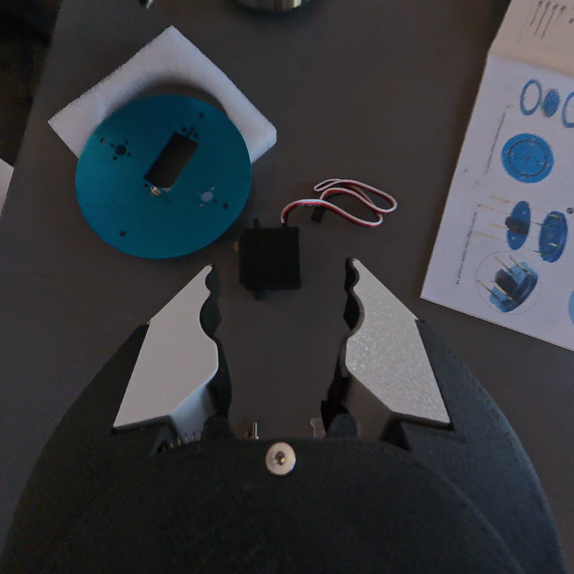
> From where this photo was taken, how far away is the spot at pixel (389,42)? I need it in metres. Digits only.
0.20
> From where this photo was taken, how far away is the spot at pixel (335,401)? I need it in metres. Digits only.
0.17
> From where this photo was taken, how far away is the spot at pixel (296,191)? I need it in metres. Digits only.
0.19
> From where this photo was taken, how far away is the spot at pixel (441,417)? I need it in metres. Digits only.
0.06
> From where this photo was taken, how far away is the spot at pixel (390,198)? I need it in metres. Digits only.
0.18
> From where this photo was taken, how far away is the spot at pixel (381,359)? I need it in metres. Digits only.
0.08
